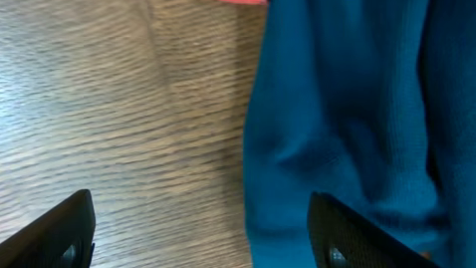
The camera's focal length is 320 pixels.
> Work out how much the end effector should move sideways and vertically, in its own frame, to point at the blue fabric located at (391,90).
2.5 inches to the right, 0.9 inches up
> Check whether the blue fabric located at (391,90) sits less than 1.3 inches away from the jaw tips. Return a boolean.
False
